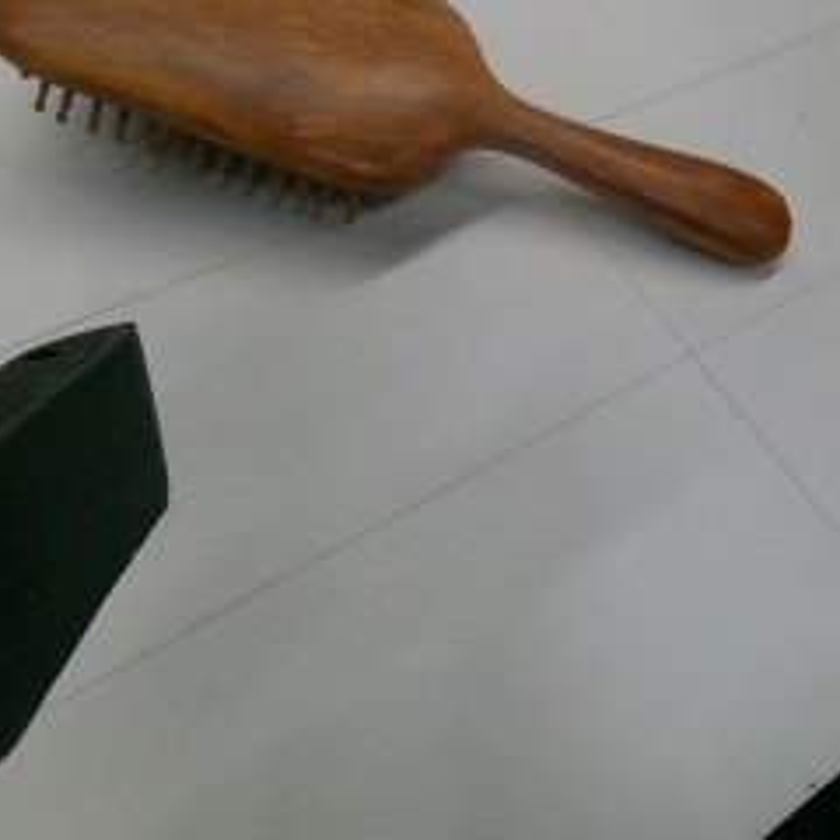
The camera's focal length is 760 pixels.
Could you tell me whether the narrow handle @ [694, 197] would fit into a gap 0.89 cm wide? Return a boolean.
=> False
Estimate the distance between the camera and the brown wooden paddle hairbrush @ [337, 92]. Measure in cm. Answer in a sentence.
=> The depth at the brown wooden paddle hairbrush @ [337, 92] is 20.5 cm.
I need the length of the narrow handle @ [694, 197]. Measure in cm. Answer in a sentence.
=> The longest measurement of the narrow handle @ [694, 197] is around 10.1 cm.
